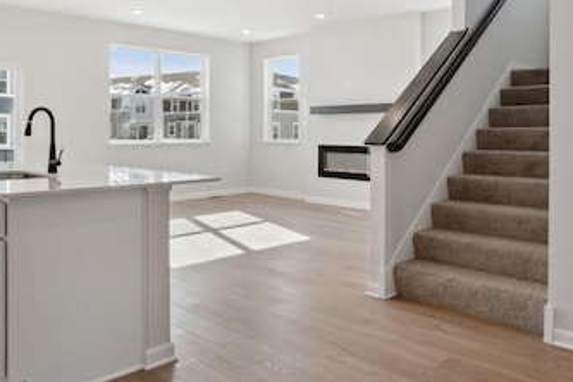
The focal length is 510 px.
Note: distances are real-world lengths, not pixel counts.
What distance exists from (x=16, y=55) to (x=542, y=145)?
604 cm

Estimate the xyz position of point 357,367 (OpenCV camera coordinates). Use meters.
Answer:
(0.35, 0.84, 2.56)

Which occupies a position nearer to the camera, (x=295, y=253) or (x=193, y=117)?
(x=295, y=253)

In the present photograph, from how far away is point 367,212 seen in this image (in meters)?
6.97

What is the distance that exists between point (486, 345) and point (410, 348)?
42 centimetres

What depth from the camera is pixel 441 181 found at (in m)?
3.96

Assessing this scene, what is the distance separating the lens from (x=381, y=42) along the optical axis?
6984 mm

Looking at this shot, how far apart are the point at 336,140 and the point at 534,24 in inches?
129

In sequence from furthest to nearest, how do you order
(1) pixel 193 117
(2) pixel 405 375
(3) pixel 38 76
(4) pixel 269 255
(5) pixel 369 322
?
(1) pixel 193 117 > (3) pixel 38 76 > (4) pixel 269 255 > (5) pixel 369 322 > (2) pixel 405 375

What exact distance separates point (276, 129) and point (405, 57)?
2.81 metres

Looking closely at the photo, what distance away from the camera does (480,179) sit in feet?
12.6

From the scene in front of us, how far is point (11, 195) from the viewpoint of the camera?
201 centimetres

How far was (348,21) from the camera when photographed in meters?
7.25

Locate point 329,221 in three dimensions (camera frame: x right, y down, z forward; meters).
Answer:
(0.55, 0.35, 6.38)

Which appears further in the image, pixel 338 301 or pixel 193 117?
pixel 193 117

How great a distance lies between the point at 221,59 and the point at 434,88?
5.43 metres

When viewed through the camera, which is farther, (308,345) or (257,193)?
(257,193)

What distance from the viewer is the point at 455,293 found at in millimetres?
3276

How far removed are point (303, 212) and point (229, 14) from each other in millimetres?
2879

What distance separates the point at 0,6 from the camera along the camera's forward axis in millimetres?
6087

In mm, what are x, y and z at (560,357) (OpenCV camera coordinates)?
(1384, 824, 2641)

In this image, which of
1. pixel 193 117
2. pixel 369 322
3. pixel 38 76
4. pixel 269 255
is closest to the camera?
pixel 369 322

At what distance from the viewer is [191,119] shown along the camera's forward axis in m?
8.35
